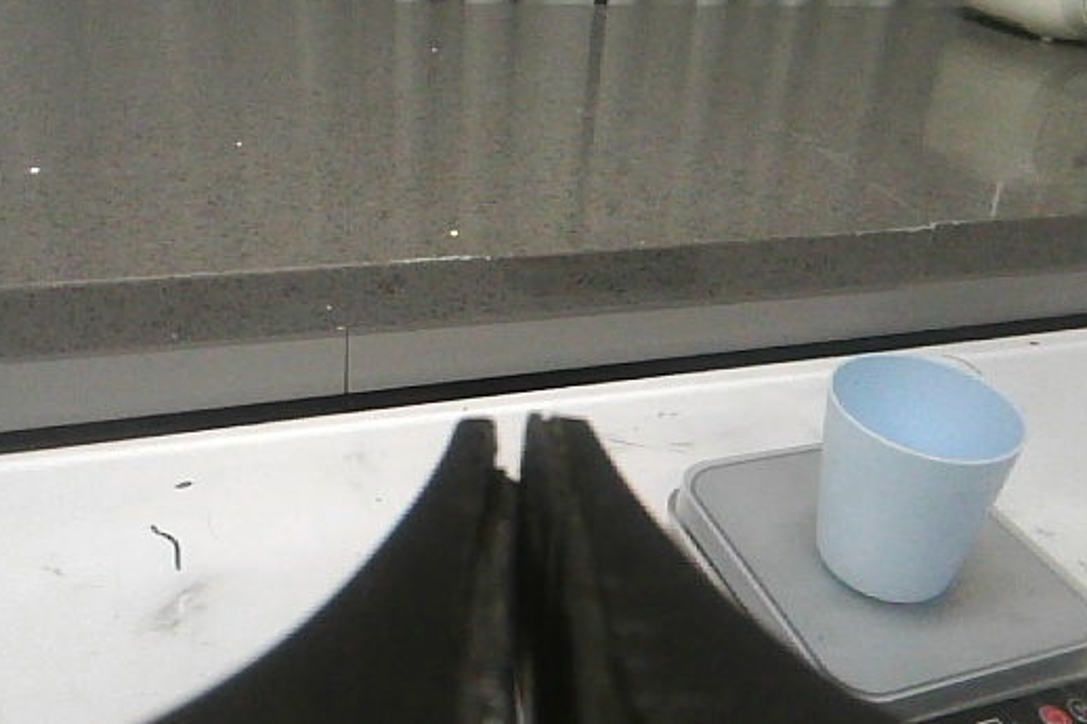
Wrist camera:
Prompt: From the image, estimate how long the cup @ column 939, row 420 really is. Reply in plain English.
Response: About 10 cm, I think.

